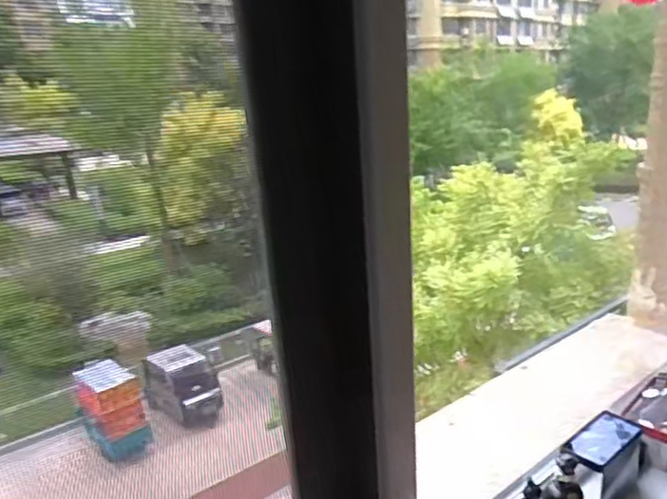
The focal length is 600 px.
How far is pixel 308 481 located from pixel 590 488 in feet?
1.58

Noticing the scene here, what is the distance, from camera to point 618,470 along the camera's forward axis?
82.2 cm

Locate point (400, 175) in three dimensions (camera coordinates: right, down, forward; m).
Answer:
(0.064, -0.064, 0.542)

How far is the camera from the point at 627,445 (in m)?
0.82

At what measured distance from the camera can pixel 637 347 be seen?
1157 millimetres

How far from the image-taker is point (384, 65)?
1.688 ft

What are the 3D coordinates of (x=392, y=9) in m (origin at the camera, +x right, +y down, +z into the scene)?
(0.053, -0.190, 0.505)

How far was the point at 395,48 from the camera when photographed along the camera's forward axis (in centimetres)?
51.4

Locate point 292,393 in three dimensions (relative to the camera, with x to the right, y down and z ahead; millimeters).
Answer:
(-36, 143, 594)

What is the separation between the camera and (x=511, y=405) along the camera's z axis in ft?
3.65

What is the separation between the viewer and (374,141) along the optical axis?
0.53 metres

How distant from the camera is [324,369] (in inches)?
23.25

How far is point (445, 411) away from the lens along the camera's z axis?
3.654 ft
